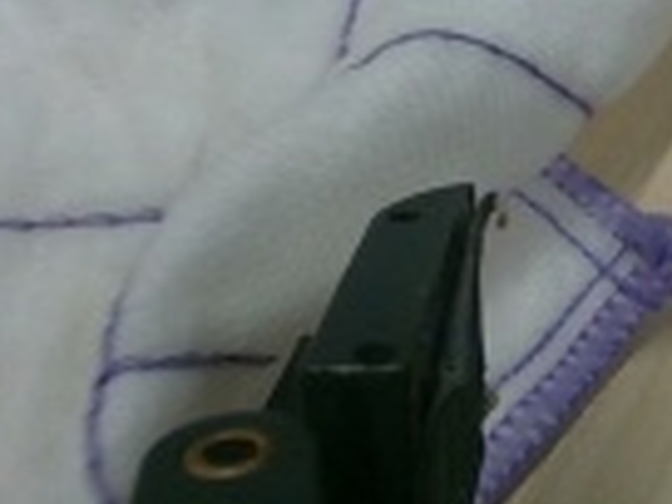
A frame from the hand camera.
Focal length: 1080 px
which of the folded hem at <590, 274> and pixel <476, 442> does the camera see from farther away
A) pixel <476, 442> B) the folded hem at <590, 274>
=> B
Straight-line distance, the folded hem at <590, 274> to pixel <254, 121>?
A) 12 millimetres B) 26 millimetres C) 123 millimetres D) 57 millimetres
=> D
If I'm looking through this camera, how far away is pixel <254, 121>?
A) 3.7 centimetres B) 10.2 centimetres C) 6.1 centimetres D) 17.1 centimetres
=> D
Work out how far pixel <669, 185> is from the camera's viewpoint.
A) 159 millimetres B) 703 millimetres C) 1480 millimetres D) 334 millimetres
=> A
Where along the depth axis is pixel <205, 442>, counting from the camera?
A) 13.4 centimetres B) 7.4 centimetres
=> B
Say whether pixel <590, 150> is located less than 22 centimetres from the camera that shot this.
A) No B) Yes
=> B
